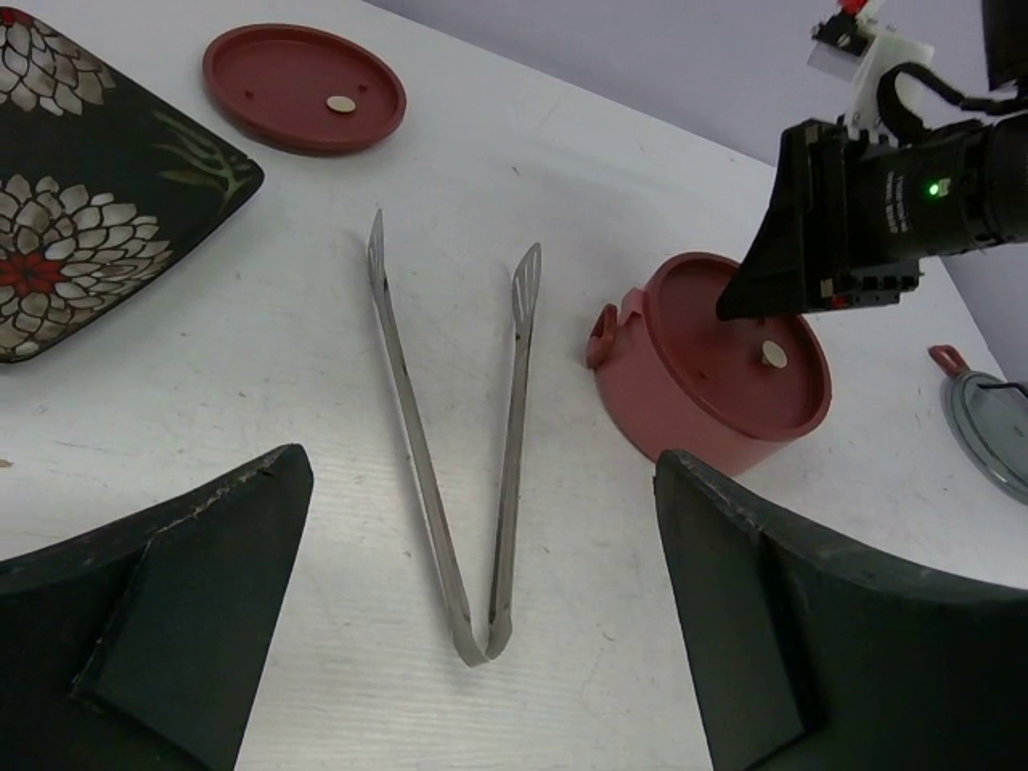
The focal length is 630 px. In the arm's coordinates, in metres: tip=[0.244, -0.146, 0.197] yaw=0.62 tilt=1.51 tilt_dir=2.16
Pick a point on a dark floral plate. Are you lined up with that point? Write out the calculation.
Dark floral plate: at (116, 183)
Going straight down, the gripper lands at: (323, 643)
Error right in the image: about -0.162 m
Error up in the image: about 0.234 m
Image right, in the arm's axes = (cos(yaw), sin(yaw)) = (cos(0.62), sin(0.62)) = (0.814, 0.581)
Image up, in the arm's axes = (-sin(yaw), cos(yaw)) = (-0.581, 0.814)
Move = error right * image right + error up * image up = -0.162 * (0.814, 0.581) + 0.234 * (-0.581, 0.814) = (-0.268, 0.096) m
Target = tip + move = (0.244, -0.146) + (-0.268, 0.096) = (-0.024, -0.050) m
Length of the move = sqrt((-0.268)^2 + 0.096^2) = 0.285 m
Lined up (within 0.02 m)? 0.285 >= 0.02, so no
